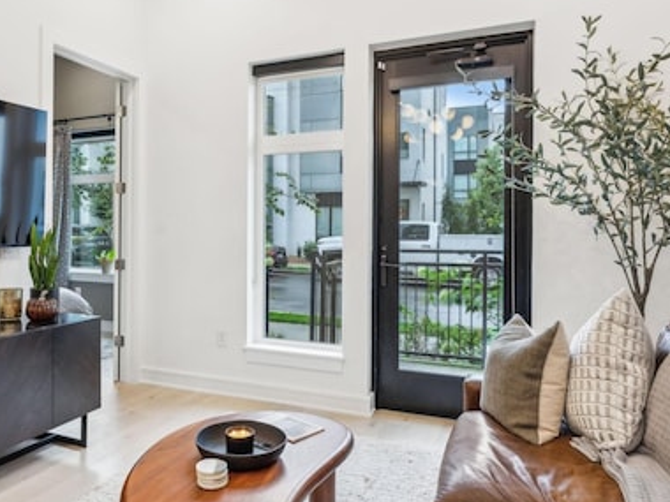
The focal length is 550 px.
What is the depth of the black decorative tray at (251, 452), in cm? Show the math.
Endpoints: (195, 442), (287, 442)
Physical span ≈ 31.4 cm
Apparent span = 287 − 195 = 92 px
Depth = focal length × physical span / apparent span = 550 × 31.4 / 92 = 187.7 cm
